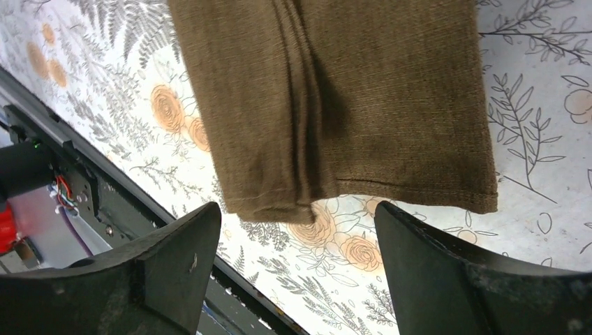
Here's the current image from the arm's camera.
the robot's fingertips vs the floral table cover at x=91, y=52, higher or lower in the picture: Lower
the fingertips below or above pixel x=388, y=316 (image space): Above
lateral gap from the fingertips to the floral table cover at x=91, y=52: Left 18.7 cm
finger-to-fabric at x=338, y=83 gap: 6.4 cm
